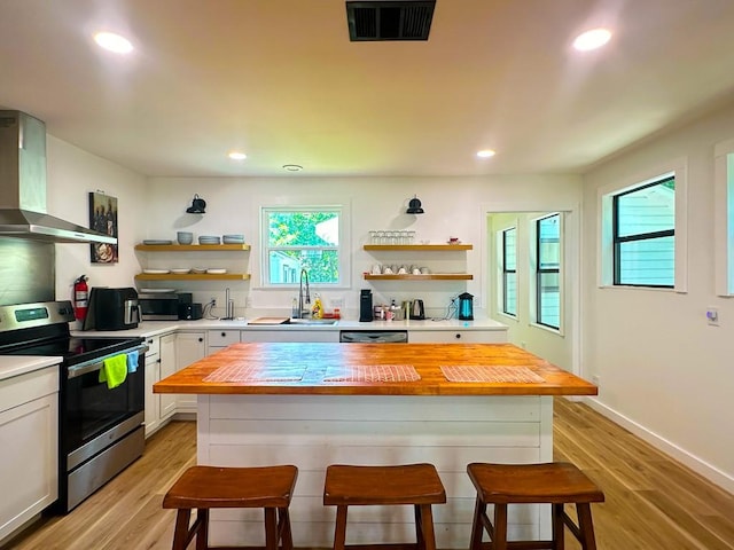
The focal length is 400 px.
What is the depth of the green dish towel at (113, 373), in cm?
266.2
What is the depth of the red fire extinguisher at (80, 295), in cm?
332.5
